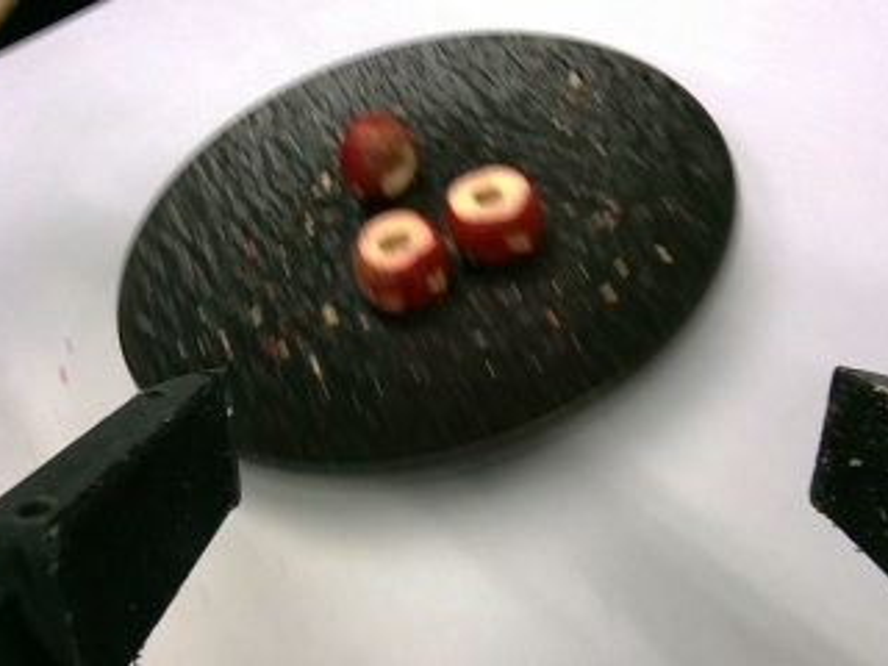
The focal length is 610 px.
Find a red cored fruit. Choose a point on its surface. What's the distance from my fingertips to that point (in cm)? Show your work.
Where the fingertips would meet: pixel (515, 368), depth ≈ 11.2 cm
Red cored fruit: pixel (400, 262), depth ≈ 17.9 cm
Forward = object depth - fingertip depth = 17.9 - 11.2 = 6.7 cm
Right of the fingertips ≈ -2.9 cm
Down from the fingertips ≈ -2.7 cm
Straight-line distance = √(forward² + right² + down²) = √(6.7² + (-2.9)² + (-2.7)²) = 7.8 cm
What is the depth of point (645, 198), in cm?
19.1
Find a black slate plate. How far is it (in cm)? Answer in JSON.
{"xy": [367, 389], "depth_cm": 17.1}
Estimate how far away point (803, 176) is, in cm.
20.7
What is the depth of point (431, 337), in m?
0.18
